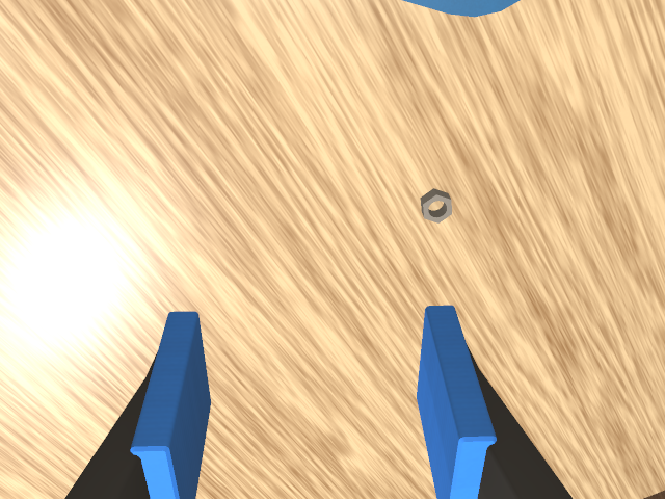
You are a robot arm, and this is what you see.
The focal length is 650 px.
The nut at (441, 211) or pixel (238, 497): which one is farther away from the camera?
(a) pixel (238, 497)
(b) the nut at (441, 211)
(a) pixel (238, 497)
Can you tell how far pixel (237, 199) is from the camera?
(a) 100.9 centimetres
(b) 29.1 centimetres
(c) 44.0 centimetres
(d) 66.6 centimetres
(b) 29.1 centimetres
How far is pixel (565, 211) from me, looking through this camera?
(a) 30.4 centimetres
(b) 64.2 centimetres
(a) 30.4 centimetres
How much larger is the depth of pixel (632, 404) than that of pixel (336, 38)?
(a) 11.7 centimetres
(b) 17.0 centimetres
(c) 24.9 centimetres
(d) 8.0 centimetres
(a) 11.7 centimetres
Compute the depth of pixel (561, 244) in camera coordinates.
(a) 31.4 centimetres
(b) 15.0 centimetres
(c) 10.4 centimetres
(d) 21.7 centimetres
(a) 31.4 centimetres
